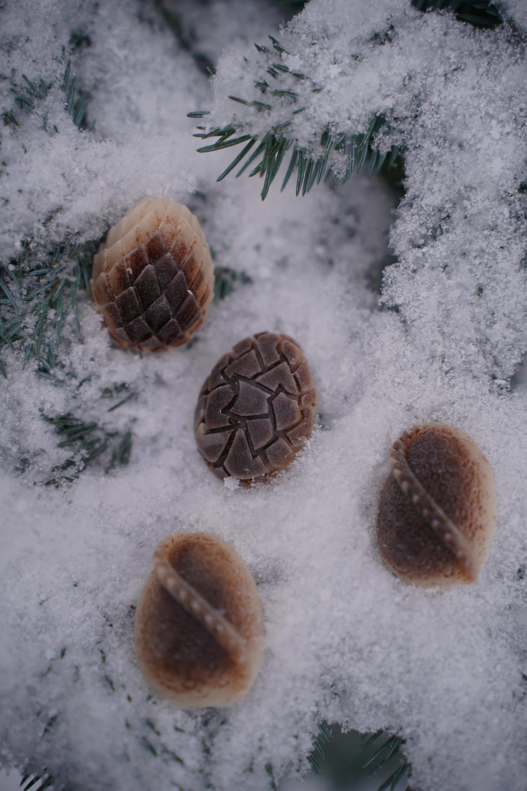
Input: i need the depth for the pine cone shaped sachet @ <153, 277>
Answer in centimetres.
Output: 20.2
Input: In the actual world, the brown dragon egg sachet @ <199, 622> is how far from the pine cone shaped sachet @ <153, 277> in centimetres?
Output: 11.9
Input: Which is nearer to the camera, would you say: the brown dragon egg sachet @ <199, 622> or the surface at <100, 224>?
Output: brown dragon egg sachet @ <199, 622>
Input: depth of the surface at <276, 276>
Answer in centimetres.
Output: 25.6
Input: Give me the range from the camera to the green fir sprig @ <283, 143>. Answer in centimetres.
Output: 20.2
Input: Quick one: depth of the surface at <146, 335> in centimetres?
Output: 21.6
